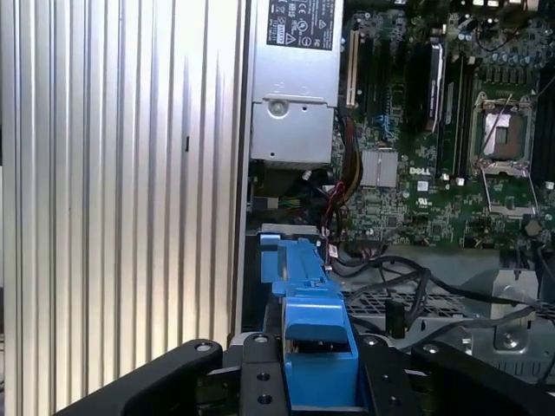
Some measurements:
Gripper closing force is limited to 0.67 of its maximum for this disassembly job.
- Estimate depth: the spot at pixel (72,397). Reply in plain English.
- The spot at pixel (72,397) has a depth from the camera of 0.45m.
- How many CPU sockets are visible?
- One
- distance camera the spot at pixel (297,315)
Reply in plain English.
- The spot at pixel (297,315) has a depth from the camera of 0.11m.
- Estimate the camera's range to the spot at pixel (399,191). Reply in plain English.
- The spot at pixel (399,191) is at a depth of 0.43m.
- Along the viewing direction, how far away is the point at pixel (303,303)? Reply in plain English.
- Measured from the camera, the point at pixel (303,303) is 0.12m away.
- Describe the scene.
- An open Dell computer shows a green circuit board, a silver metal power supply and bundles of cables. A ridged silver metal surface fills the left side. At the bottom, a black gripper is at a blue plastic part.
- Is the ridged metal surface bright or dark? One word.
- Bright
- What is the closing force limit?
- 0.67 of maximum
